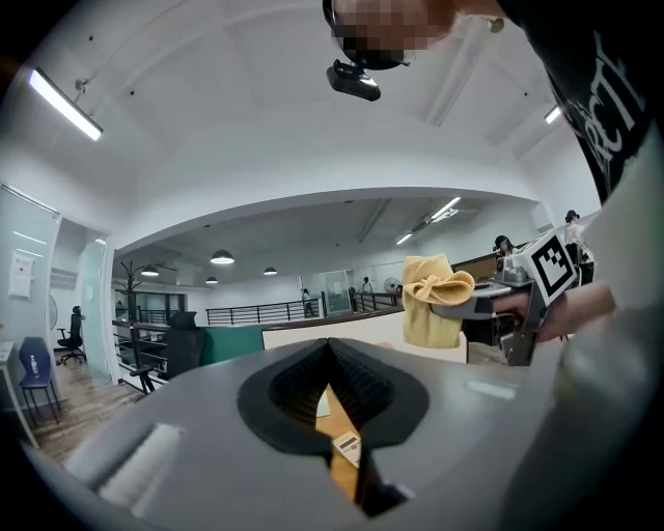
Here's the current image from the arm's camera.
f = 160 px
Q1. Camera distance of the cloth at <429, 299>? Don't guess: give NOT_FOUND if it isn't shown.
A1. 0.19m

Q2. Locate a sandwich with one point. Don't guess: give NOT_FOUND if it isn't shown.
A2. NOT_FOUND

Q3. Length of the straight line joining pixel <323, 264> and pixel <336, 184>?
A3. 3.92m

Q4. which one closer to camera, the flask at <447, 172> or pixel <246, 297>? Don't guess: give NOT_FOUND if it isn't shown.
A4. NOT_FOUND

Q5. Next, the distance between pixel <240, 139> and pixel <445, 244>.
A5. 5.98m

